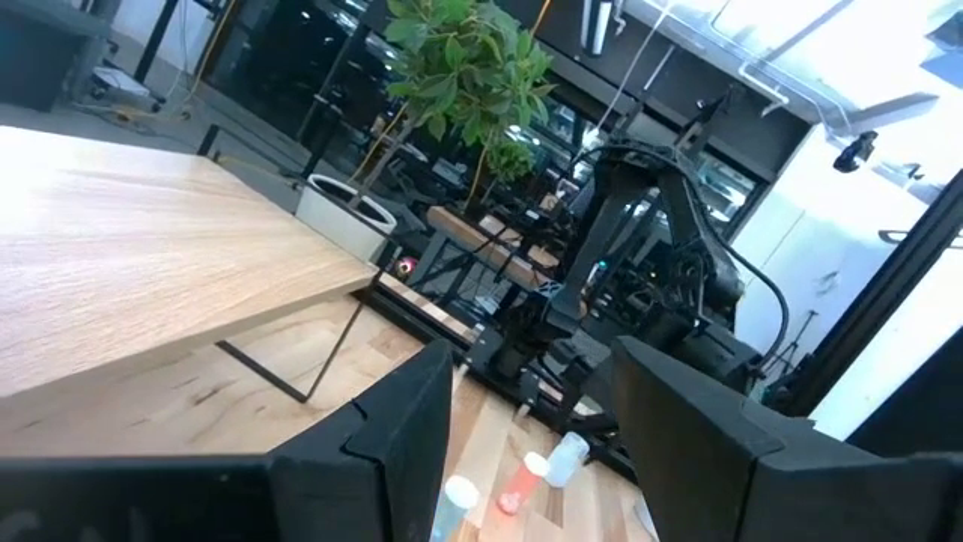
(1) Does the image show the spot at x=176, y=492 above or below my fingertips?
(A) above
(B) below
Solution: B
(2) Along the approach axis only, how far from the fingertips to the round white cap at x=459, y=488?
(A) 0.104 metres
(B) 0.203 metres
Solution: B
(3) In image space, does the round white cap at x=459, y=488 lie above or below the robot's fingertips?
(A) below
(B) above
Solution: A
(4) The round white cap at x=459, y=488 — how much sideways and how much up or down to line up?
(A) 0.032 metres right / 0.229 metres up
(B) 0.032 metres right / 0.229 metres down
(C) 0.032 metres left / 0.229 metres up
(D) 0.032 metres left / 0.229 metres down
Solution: D
